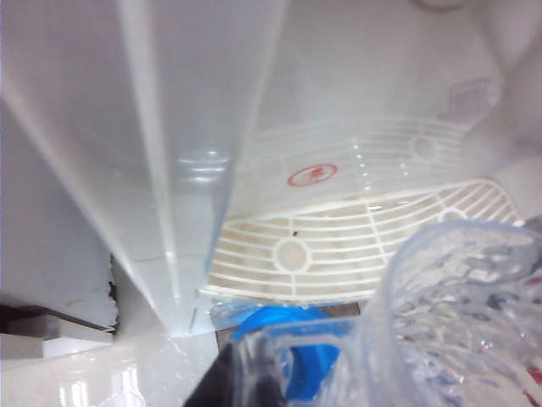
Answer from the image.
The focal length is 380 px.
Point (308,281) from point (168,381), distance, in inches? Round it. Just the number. 23
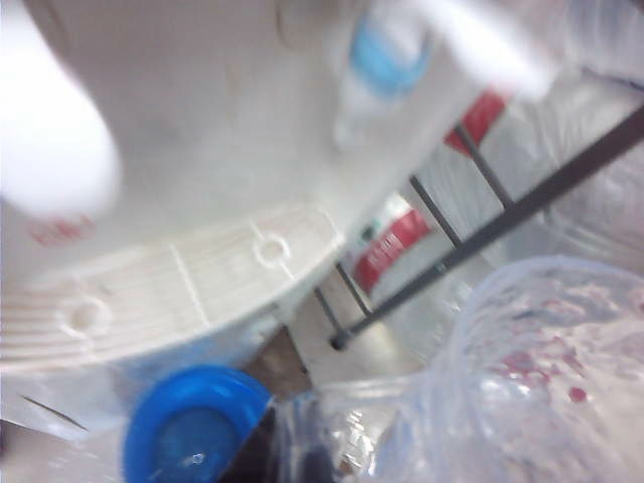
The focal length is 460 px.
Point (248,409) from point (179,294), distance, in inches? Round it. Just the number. 18
